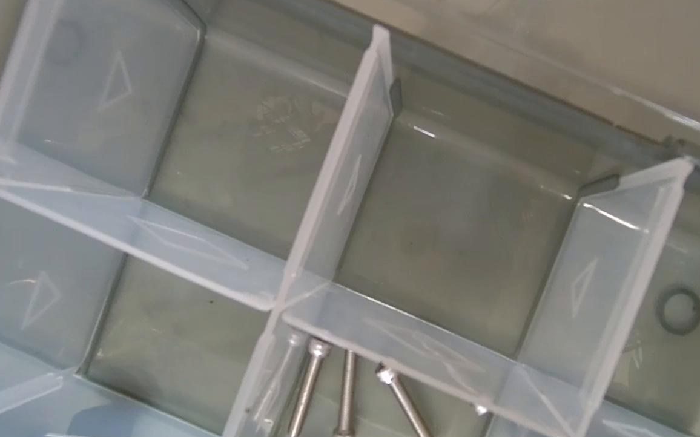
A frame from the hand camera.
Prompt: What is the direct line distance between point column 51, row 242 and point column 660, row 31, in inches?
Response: 7.9

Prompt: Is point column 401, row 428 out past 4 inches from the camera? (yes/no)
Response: yes

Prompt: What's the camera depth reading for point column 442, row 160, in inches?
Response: 5.5

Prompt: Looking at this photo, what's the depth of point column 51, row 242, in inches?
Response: 5.0

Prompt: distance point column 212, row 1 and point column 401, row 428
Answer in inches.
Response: 5.7

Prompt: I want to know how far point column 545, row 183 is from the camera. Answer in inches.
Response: 5.3

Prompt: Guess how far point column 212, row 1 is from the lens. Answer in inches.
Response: 5.4

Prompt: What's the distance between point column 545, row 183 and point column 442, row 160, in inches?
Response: 1.4

